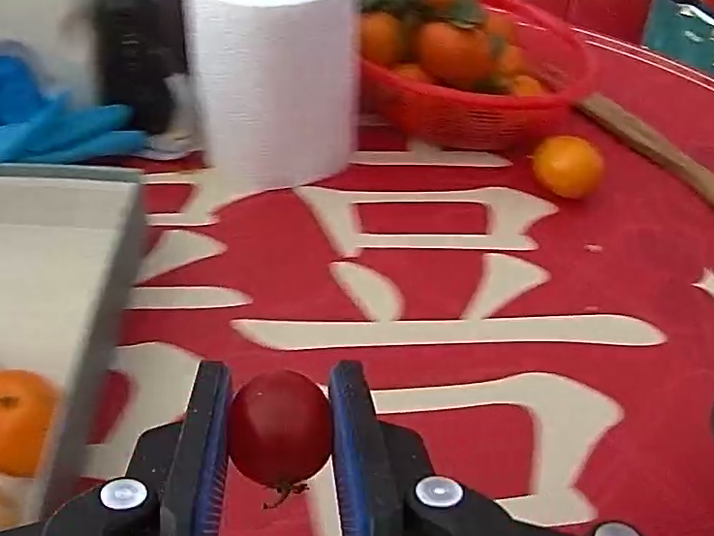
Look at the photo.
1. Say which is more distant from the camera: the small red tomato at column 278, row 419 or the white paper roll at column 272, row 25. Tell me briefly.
The white paper roll is farther.
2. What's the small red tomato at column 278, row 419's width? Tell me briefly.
22 mm wide.
